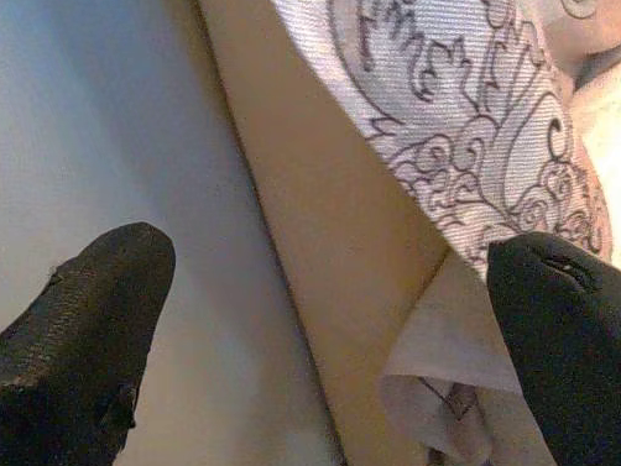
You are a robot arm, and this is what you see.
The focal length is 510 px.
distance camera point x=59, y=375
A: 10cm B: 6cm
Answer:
B
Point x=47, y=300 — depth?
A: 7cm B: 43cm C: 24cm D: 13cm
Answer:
A
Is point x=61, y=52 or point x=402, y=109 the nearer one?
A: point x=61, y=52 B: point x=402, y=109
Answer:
B
